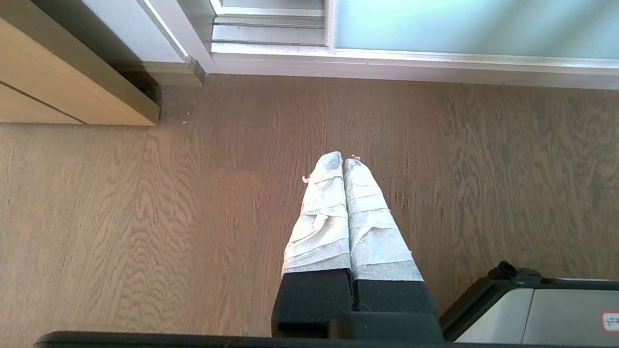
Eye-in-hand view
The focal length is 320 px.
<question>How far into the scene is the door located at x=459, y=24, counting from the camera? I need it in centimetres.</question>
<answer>55.1</answer>
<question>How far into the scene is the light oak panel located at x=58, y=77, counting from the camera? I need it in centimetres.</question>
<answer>48.7</answer>
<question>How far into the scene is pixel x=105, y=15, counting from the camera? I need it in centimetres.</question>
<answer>52.0</answer>
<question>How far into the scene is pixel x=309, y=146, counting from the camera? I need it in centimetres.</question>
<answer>69.7</answer>
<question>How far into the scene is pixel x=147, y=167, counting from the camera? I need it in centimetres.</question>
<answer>69.2</answer>
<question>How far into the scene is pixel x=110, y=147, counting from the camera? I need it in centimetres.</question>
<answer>70.2</answer>
